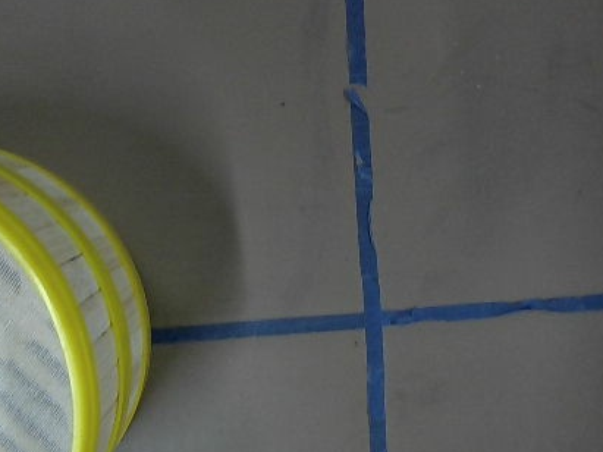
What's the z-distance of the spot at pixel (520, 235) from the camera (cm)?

Approx. 39.2 centimetres.

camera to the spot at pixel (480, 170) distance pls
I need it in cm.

Approx. 38.8 centimetres.

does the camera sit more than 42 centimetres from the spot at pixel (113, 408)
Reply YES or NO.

NO.

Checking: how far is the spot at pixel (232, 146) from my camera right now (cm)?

Approx. 38.2 centimetres.

